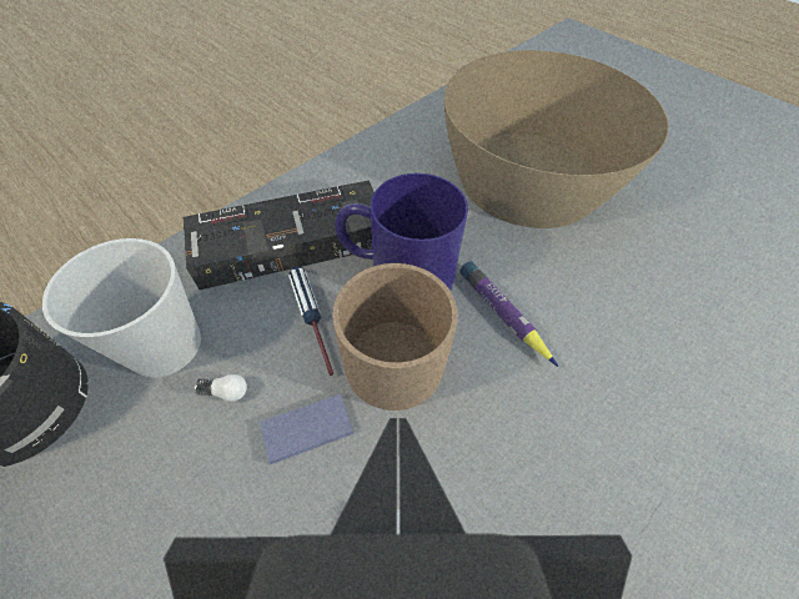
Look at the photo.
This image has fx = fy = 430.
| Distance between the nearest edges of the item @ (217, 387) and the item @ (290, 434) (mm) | 28 mm |
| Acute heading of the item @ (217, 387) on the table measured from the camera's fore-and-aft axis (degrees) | 89° |
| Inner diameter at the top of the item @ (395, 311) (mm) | 85 mm |
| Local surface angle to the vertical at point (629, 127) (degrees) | 16° |
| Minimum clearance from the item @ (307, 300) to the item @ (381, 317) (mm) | 10 mm |
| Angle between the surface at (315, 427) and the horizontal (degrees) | 0° |
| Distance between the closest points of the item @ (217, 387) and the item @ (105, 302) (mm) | 27 mm |
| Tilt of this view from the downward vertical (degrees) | 35° |
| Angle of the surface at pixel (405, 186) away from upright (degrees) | 0° |
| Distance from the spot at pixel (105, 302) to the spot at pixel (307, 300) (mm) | 168 mm |
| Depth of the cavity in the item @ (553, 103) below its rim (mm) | 96 mm |
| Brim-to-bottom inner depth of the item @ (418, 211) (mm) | 94 mm |
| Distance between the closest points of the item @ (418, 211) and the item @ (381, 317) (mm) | 13 mm |
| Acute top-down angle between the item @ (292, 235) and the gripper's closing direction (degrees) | 18° |
